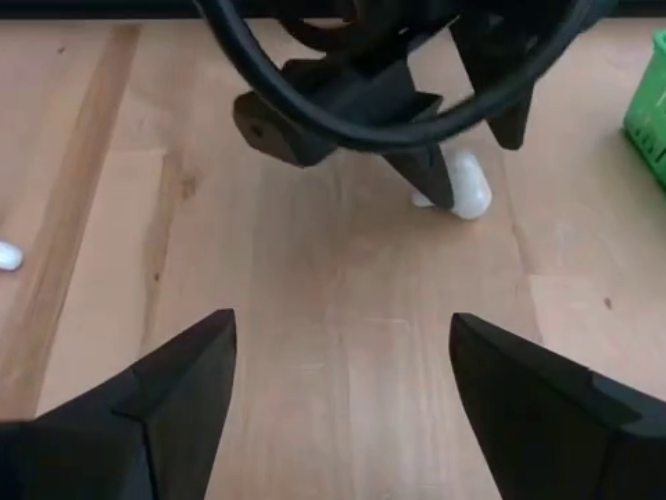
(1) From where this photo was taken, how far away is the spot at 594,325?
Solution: Approximately 8.9 in.
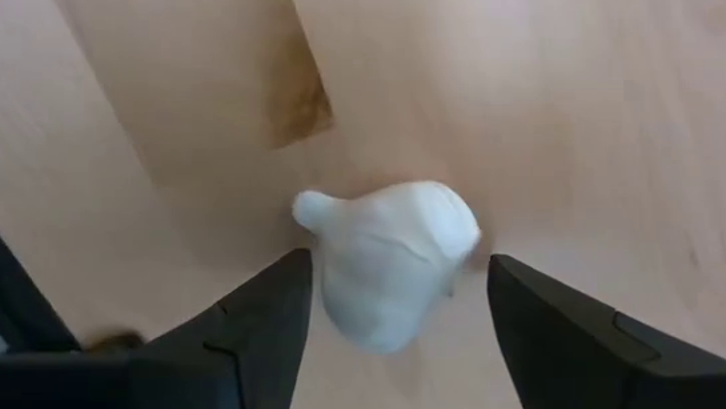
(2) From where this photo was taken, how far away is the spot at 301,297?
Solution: Approximately 3.6 in.
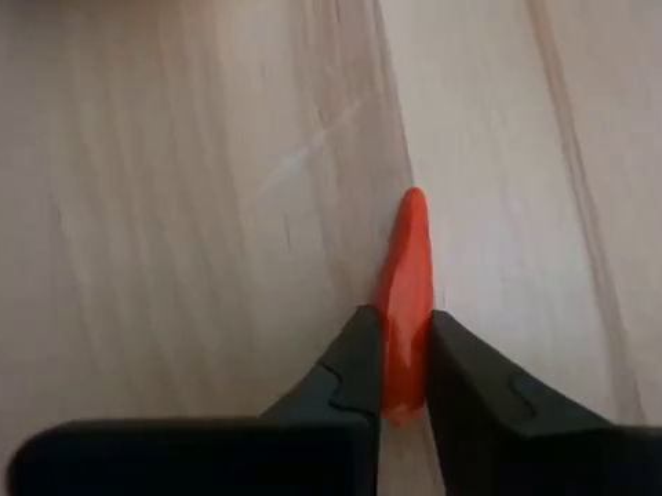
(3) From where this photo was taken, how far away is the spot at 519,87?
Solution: Approximately 4.6 in.
